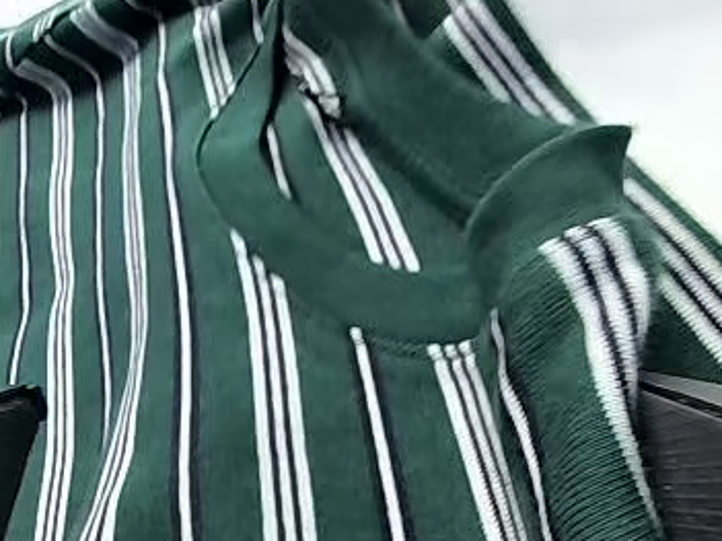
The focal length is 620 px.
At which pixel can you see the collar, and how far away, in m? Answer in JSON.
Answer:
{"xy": [350, 284], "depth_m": 0.152}

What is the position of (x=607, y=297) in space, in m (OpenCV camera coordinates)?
(0.038, 0.005, 0.104)

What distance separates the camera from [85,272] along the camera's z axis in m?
0.211

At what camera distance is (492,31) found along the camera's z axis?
193 millimetres

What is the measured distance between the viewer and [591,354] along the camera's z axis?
0.100 m

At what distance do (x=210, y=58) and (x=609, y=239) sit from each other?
0.630 feet

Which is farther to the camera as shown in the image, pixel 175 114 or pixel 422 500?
pixel 175 114

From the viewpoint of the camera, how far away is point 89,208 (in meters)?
0.235

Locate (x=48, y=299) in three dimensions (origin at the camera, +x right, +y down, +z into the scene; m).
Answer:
(-0.113, 0.009, 0.213)

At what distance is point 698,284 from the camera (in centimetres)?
12.2

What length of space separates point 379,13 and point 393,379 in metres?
0.111

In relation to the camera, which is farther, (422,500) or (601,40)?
(601,40)

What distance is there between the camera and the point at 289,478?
0.405 ft

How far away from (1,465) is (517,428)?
0.084 m

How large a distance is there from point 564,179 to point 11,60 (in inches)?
11.72

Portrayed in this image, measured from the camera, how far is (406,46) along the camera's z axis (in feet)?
0.600

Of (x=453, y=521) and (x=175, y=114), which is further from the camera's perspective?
(x=175, y=114)

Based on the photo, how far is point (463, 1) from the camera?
20.5cm
